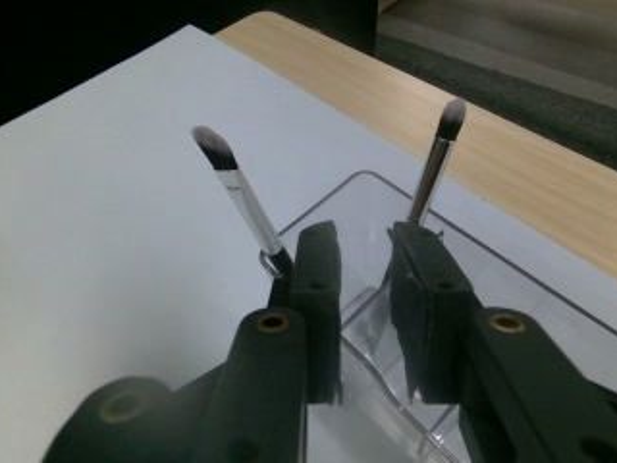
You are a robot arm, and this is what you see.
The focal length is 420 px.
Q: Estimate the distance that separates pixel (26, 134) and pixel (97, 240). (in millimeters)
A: 174 mm
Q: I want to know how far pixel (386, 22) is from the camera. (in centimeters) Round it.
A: 163 cm
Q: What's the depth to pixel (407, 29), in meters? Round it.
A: 1.58 m
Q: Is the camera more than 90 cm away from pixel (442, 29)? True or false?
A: True
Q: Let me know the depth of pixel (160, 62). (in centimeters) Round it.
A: 44 cm
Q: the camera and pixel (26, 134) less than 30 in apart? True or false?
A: True
